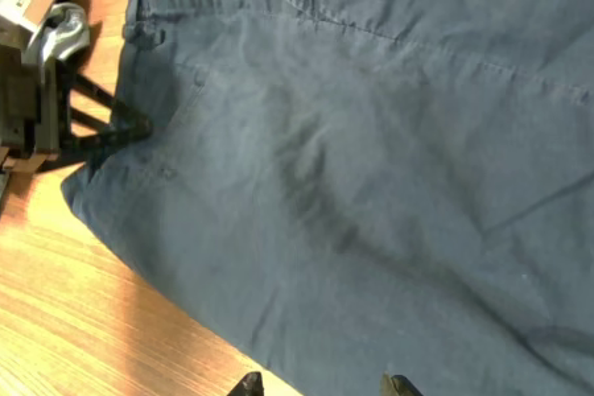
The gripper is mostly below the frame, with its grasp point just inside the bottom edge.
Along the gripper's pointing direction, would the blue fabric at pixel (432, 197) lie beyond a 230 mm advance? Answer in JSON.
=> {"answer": false}
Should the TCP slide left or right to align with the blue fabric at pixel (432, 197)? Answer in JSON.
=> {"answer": "right"}
